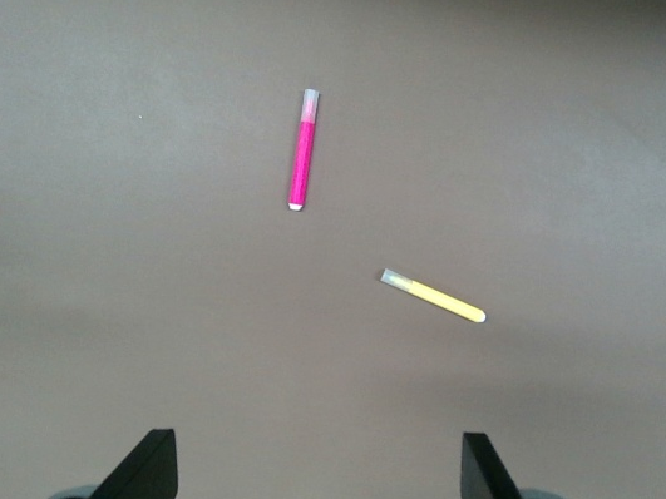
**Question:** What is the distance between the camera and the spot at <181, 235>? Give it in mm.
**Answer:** 571mm

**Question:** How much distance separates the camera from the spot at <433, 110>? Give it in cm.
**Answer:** 54.8cm

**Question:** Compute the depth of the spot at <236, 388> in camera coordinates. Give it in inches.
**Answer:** 23.2in

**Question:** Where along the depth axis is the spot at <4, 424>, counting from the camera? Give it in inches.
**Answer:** 23.7in

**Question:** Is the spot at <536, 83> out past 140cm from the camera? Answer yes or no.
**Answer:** no

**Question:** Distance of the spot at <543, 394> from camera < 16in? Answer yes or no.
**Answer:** no

